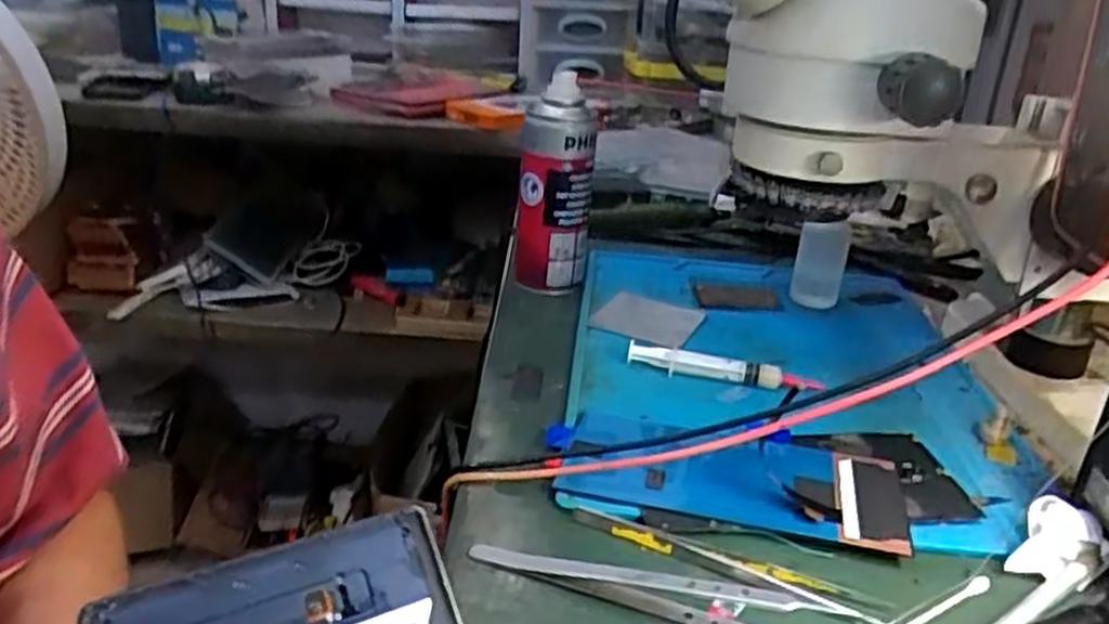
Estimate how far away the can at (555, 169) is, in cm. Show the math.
Edges: (564, 70), (549, 294)
Real size ≈ 16.2 cm
Size in pixels = √((564 - 549)² + (294 - 70)²) = 225 px
Focal length ≈ 850 px
Depth = focal length × real size / size in pixels = 850 × 16.2 / 225 = 61.2 cm
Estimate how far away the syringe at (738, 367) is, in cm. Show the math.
Edges: (627, 353), (824, 387)
Real size ≈ 12.0 cm
Size in pixels = √((824 - 627)² + (387 - 353)²) = 200 px
Depth = focal length × real size / size in pixels = 850 × 12.0 / 200 = 51.0 cm
